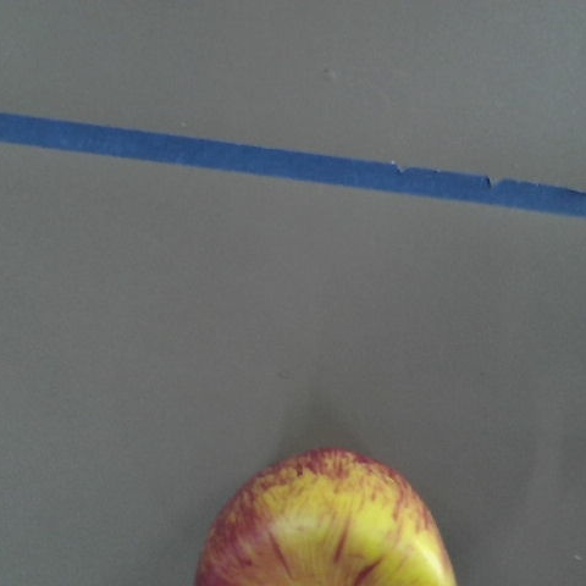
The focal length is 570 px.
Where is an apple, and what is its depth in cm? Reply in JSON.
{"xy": [327, 525], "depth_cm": 13.8}
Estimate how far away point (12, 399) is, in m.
0.186
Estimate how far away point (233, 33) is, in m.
0.189
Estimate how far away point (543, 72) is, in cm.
19.2
